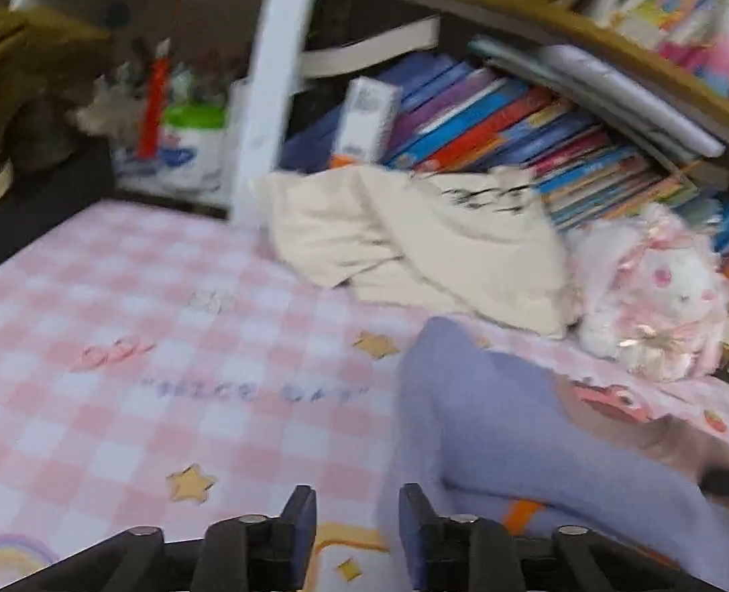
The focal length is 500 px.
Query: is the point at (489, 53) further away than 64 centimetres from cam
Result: No.
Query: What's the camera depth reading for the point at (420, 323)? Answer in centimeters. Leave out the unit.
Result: 45.3
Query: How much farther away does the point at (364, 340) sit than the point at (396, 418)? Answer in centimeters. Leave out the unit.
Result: 7.5
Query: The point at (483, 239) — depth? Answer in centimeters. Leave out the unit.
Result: 51.6
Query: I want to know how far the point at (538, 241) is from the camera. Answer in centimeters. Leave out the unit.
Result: 52.2
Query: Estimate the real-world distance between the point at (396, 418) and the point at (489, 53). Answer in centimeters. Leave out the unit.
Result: 40.3
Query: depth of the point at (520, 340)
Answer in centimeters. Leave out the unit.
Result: 47.8
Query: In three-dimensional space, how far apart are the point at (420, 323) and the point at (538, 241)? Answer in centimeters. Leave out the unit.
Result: 17.7
